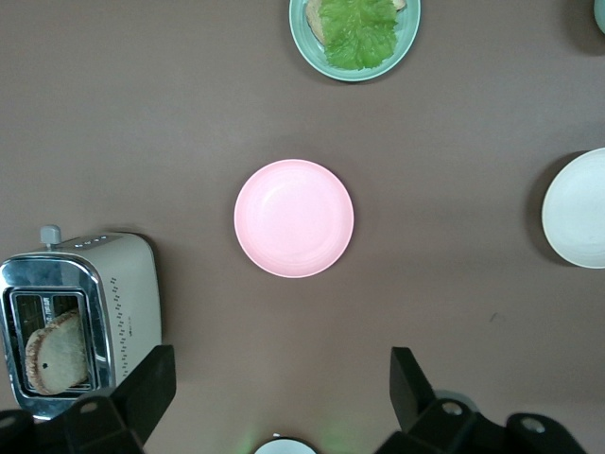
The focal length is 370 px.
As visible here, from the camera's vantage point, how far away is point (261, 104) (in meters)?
0.602

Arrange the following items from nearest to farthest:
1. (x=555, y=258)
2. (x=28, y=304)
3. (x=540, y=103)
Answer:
(x=28, y=304), (x=540, y=103), (x=555, y=258)

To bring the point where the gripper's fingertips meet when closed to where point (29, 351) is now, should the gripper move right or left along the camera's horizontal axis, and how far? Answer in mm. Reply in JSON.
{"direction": "left", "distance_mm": 329}

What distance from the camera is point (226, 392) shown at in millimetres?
698

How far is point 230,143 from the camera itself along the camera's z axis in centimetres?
61.5

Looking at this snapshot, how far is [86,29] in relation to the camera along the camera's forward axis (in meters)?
0.591

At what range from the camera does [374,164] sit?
61.2cm

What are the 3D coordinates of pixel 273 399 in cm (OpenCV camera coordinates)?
(-6.1, 32.1, 69.5)

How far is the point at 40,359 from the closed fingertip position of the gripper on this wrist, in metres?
0.439

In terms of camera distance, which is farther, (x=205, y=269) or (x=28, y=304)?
(x=205, y=269)

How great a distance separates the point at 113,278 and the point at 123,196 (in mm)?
183

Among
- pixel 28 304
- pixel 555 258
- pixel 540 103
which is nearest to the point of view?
pixel 28 304

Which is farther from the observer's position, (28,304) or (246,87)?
(246,87)

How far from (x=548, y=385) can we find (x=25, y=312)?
33.98 inches

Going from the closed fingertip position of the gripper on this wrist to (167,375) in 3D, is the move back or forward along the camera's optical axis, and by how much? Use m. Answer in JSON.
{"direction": "back", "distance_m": 0.020}

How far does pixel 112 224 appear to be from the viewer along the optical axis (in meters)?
0.648

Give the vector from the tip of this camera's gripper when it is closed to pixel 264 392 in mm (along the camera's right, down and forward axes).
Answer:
(-68, 245, 530)

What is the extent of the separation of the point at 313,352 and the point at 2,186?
62.9 cm

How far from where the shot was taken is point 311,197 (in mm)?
622

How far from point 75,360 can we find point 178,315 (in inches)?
7.65

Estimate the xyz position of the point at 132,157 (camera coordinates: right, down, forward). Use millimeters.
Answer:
(-296, -126, 625)

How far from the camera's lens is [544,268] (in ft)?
2.066

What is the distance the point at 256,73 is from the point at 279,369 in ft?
1.718

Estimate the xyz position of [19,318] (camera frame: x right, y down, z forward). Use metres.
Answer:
(-0.386, 0.118, 0.490)

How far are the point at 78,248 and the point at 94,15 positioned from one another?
379mm

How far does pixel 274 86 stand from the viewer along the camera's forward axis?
0.596 m

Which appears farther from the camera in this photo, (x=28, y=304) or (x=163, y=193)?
(x=163, y=193)
